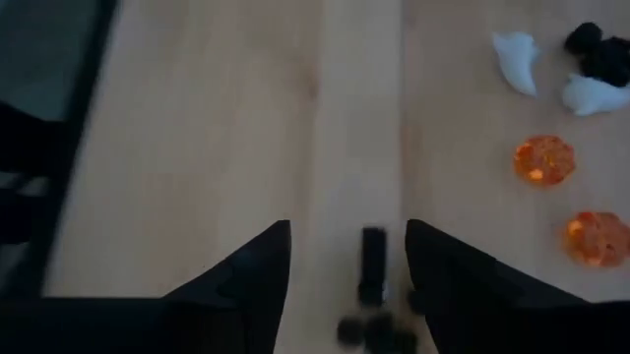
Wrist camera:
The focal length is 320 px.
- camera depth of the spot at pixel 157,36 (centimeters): 21.0
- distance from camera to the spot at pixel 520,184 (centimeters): 14.9
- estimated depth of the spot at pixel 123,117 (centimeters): 19.6
